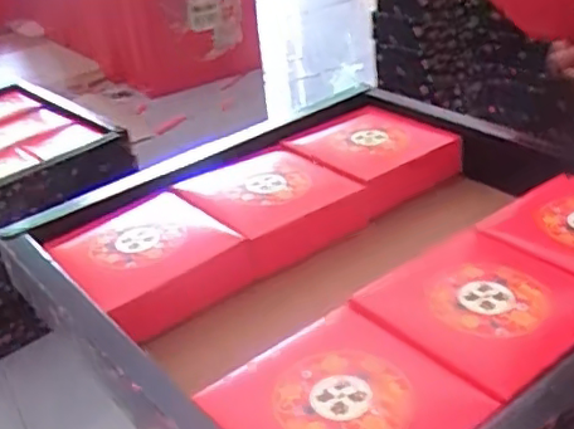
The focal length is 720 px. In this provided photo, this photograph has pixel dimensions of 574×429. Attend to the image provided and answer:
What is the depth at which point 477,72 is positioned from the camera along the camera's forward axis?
4.470 feet

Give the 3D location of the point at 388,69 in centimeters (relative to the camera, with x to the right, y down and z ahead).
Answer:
(22.5, -32.1, 159.6)

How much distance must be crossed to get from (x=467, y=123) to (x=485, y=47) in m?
0.622

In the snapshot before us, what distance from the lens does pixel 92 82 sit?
2.377m

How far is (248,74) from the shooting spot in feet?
8.110

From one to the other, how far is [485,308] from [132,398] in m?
0.232

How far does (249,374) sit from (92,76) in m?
2.128

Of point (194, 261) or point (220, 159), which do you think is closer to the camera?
point (194, 261)

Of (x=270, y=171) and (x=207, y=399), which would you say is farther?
(x=270, y=171)

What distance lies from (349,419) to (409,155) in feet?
1.132

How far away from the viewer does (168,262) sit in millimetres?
568

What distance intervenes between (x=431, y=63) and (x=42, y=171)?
731 millimetres

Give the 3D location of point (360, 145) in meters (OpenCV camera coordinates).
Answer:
(0.074, -0.070, 0.724)

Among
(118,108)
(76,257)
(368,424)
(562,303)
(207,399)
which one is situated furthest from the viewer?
(118,108)

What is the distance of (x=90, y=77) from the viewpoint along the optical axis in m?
2.405

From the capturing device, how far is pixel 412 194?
0.696 m

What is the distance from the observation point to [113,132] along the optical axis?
131.2 centimetres

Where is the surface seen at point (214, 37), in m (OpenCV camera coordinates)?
(-0.249, -0.610, 2.460)

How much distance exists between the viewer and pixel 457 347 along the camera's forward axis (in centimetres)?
52.4

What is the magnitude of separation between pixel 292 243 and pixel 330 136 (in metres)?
0.184

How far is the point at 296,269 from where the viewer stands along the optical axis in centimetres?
61.3

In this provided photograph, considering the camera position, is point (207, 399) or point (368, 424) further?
point (207, 399)

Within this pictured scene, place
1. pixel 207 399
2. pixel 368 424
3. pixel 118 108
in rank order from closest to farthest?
pixel 368 424
pixel 207 399
pixel 118 108
